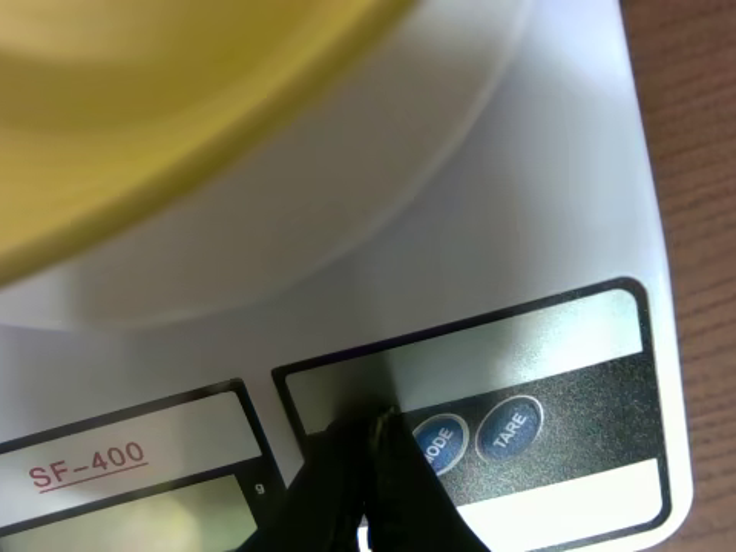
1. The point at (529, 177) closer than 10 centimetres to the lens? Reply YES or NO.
YES
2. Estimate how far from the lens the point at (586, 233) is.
Approximately 8.4 centimetres
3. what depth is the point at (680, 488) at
Approximately 9.9 centimetres
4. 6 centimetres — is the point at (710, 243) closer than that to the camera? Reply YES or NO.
NO
